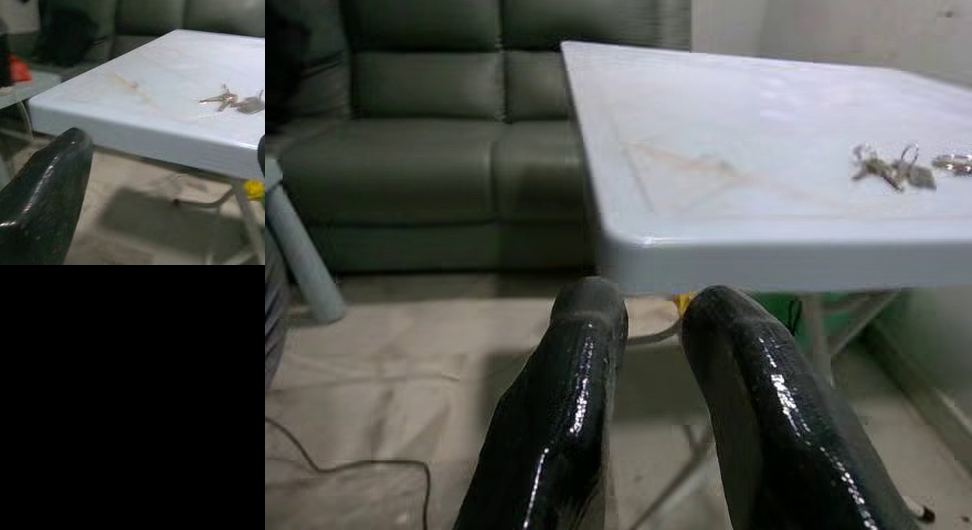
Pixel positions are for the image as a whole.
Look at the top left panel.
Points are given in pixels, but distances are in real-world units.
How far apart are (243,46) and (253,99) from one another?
43.8cm

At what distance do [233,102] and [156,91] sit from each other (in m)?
0.11

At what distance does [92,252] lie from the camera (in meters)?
0.96

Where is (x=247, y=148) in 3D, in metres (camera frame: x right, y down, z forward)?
(0.117, 0.016, 0.259)

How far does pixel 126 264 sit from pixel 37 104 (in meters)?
0.74

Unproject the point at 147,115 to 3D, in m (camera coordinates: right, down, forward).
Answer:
(0.018, -0.020, 0.310)

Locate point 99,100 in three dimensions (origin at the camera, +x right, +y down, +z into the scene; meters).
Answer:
(-0.043, -0.042, 0.349)

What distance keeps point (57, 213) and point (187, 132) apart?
230 mm

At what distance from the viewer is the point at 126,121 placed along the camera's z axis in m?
0.31

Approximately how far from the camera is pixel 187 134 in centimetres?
28.5

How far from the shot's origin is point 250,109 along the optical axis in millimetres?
320

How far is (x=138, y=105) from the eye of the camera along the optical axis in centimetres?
33.4

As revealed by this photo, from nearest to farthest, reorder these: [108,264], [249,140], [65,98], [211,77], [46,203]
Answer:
1. [46,203]
2. [249,140]
3. [65,98]
4. [211,77]
5. [108,264]

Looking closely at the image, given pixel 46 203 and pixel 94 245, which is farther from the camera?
pixel 94 245

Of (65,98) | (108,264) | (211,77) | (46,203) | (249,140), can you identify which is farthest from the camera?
(108,264)

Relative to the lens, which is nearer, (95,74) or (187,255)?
(95,74)

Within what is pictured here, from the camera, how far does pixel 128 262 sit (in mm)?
913

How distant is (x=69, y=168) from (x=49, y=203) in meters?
0.01

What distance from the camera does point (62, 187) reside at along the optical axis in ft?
0.24

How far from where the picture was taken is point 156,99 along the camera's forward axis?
1.151 feet

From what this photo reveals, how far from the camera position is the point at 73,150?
82 millimetres

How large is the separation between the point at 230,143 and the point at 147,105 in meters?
0.12

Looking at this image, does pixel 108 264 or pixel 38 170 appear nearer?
pixel 38 170
